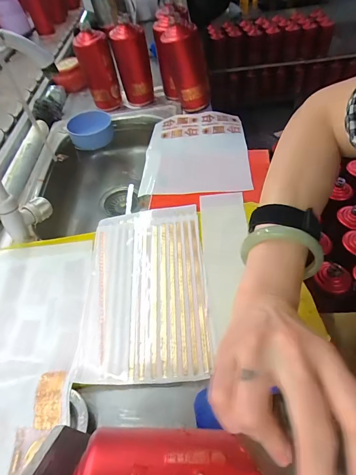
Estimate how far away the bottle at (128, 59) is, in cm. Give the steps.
Edge pixels: (124, 22), (141, 106)
True size ≈ 21.9 cm
Apparent size = √((141 − 124)² + (106 − 22)²) = 86 px
Focal length ≈ 300 px
Depth = focal length × true size / apparent size = 300 × 21.9 / 86 = 76.4 cm
